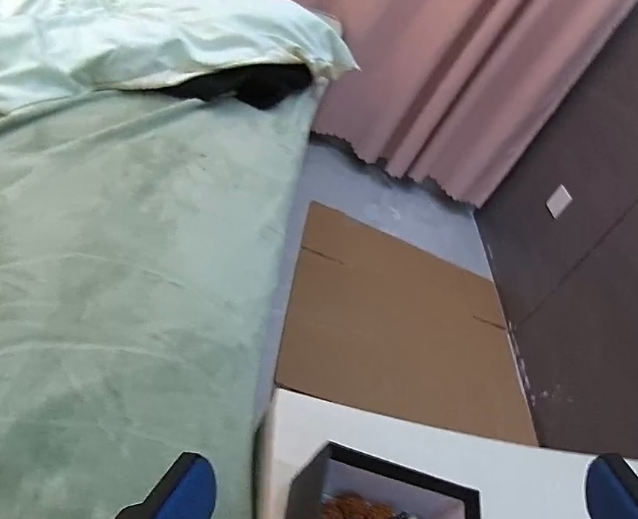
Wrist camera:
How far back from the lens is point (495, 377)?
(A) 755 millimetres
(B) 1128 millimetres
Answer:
B
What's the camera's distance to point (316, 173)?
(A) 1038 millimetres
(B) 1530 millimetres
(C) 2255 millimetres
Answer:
B
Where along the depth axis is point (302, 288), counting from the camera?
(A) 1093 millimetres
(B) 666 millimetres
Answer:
A
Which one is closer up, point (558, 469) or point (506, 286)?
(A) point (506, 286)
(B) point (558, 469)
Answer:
B
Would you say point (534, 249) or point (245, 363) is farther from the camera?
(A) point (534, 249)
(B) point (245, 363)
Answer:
A
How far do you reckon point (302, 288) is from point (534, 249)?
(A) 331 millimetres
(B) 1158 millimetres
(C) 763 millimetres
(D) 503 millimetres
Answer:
C
